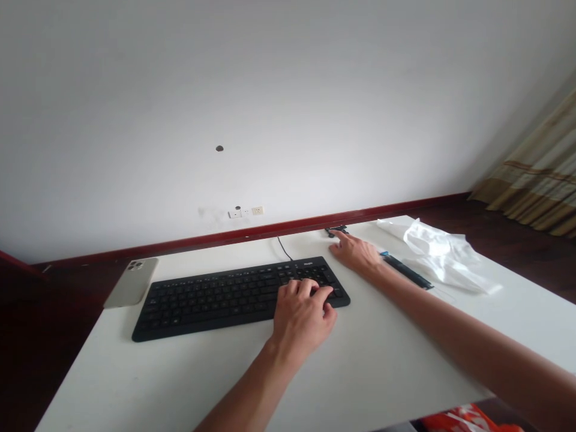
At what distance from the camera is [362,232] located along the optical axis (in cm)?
60.9

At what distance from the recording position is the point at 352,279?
17.23 inches

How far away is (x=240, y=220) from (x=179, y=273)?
1.05 m

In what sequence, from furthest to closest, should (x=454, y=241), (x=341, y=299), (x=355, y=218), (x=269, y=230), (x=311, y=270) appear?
(x=355, y=218)
(x=269, y=230)
(x=454, y=241)
(x=311, y=270)
(x=341, y=299)

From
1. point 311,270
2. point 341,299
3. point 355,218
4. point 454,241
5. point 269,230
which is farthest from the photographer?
point 355,218

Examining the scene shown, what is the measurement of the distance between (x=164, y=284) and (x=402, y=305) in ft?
1.64

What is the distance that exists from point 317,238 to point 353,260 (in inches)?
5.27

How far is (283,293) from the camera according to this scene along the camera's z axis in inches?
14.20

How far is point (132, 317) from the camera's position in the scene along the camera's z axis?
355 mm

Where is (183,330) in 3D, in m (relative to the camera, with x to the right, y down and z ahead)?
(-0.199, 0.286, 0.328)

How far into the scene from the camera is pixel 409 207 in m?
1.97

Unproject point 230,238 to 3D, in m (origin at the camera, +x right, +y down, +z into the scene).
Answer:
(-0.522, 0.268, 1.621)

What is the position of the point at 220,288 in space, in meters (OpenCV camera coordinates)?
(-0.153, 0.215, 0.403)

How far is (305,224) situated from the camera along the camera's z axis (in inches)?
71.92

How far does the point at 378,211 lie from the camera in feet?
6.58

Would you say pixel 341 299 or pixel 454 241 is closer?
pixel 341 299

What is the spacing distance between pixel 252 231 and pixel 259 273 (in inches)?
48.68

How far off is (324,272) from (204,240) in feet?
4.43

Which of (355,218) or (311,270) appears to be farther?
(355,218)

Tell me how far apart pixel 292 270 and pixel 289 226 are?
4.268ft

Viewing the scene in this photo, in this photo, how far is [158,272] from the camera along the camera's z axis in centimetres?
45.2

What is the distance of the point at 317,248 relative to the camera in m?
0.53

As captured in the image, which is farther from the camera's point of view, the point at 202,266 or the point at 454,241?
the point at 454,241
